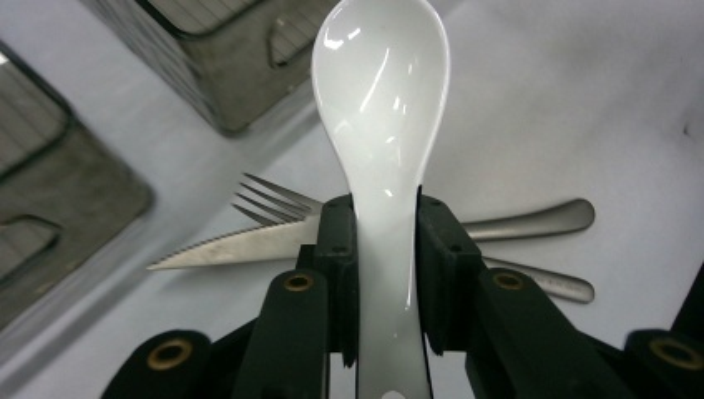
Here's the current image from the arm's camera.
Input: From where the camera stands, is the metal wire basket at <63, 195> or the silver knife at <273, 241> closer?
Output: Between the metal wire basket at <63, 195> and the silver knife at <273, 241>, the one more in the foreground is the metal wire basket.
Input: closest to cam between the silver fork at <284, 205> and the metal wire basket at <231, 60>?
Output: Comparing the silver fork at <284, 205> and the metal wire basket at <231, 60>, the smaller distance from the camera belongs to the metal wire basket.
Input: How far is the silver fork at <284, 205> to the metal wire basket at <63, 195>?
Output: distance from the silver fork at <284, 205> to the metal wire basket at <63, 195> is roughly 8.9 cm
